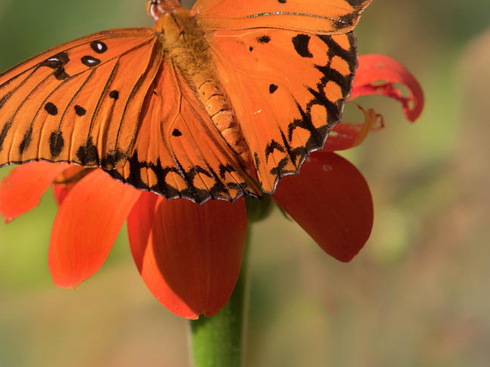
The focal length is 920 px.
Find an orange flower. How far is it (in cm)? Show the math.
Pixel: (211, 227)
Endpoints: (51, 251), (419, 112)
Size in pixels = √((419 - 51)² + (251 - 112)²) = 393 px
True size ≈ 4.9 cm
Distance = focal length · true size / size in pixels = 920 · 4.9 / 393 = 11.5 cm
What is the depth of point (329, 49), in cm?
11.5
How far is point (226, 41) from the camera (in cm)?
12.2
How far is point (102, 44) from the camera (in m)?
0.114
